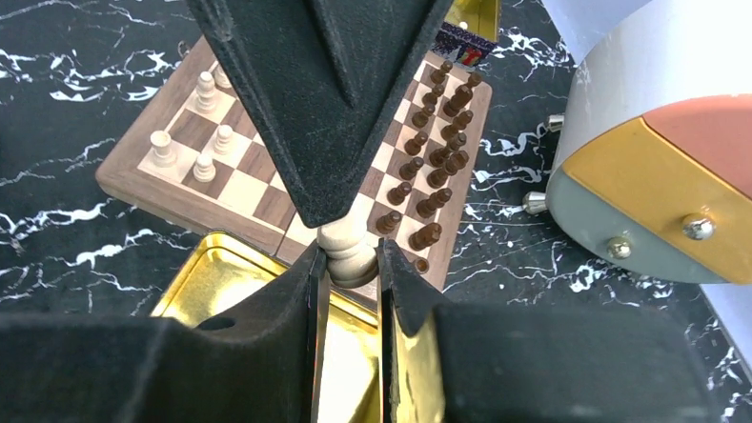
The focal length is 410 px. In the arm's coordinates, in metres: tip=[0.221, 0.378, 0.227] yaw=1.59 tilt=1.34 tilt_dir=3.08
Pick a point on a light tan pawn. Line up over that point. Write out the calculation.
Light tan pawn: pixel (165, 156)
Going straight down, the gripper lands at: (278, 330)
Error right in the picture ≈ -0.101 m
Error up in the picture ≈ 0.116 m
Picture right, in the arm's axes = (cos(yaw), sin(yaw)) = (cos(1.59), sin(1.59)) = (-0.019, 1.000)
Picture up, in the arm's axes = (-sin(yaw), cos(yaw)) = (-1.000, -0.019)
Move = error right × picture right + error up × picture up = -0.101 × (-0.019, 1.000) + 0.116 × (-1.000, -0.019) = (-0.114, -0.103) m
Target = tip + move = (0.221, 0.378) + (-0.114, -0.103) = (0.107, 0.275) m
Distance to move = √((-0.114)² + (-0.103)²) = 0.154 m
Lined up before the move (within 0.02 m)? 0.154 ≥ 0.02, so no
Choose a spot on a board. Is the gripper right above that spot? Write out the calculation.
Board: pixel (241, 204)
Going straight down, the gripper lands at: (278, 330)
Error right in the picture ≈ -0.041 m
Error up in the picture ≈ 0.091 m
Picture right, in the arm's axes = (cos(yaw), sin(yaw)) = (cos(1.59), sin(1.59)) = (-0.019, 1.000)
Picture up, in the arm's axes = (-sin(yaw), cos(yaw)) = (-1.000, -0.019)
Move = error right × picture right + error up × picture up = -0.041 × (-0.019, 1.000) + 0.091 × (-1.000, -0.019) = (-0.090, -0.043) m
Target = tip + move = (0.221, 0.378) + (-0.090, -0.043) = (0.131, 0.335) m
Distance to move = √((-0.090)² + (-0.043)²) = 0.100 m
Lined up (within 0.02 m)? 0.100 ≥ 0.02, so no
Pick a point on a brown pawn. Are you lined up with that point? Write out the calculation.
Brown pawn: pixel (429, 204)
Going straight down, the gripper lands at: (278, 330)
Error right in the picture ≈ 0.117 m
Error up in the picture ≈ 0.107 m
Picture right, in the arm's axes = (cos(yaw), sin(yaw)) = (cos(1.59), sin(1.59)) = (-0.019, 1.000)
Picture up, in the arm's axes = (-sin(yaw), cos(yaw)) = (-1.000, -0.019)
Move = error right × picture right + error up × picture up = 0.117 × (-0.019, 1.000) + 0.107 × (-1.000, -0.019) = (-0.109, 0.115) m
Target = tip + move = (0.221, 0.378) + (-0.109, 0.115) = (0.112, 0.493) m
Distance to move = √((-0.109)² + 0.115²) = 0.158 m
Lined up (within 0.02 m)? 0.158 ≥ 0.02, so no
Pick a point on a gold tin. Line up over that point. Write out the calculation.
Gold tin: pixel (227, 270)
Going straight down, the gripper lands at: (278, 330)
Error right in the picture ≈ -0.045 m
Error up in the picture ≈ 0.043 m
Picture right, in the arm's axes = (cos(yaw), sin(yaw)) = (cos(1.59), sin(1.59)) = (-0.019, 1.000)
Picture up, in the arm's axes = (-sin(yaw), cos(yaw)) = (-1.000, -0.019)
Move = error right × picture right + error up × picture up = -0.045 × (-0.019, 1.000) + 0.043 × (-1.000, -0.019) = (-0.042, -0.046) m
Target = tip + move = (0.221, 0.378) + (-0.042, -0.046) = (0.179, 0.332) m
Distance to move = √((-0.042)² + (-0.046)²) = 0.062 m
Lined up before the move (within 0.02 m)? 0.062 ≥ 0.02, so no
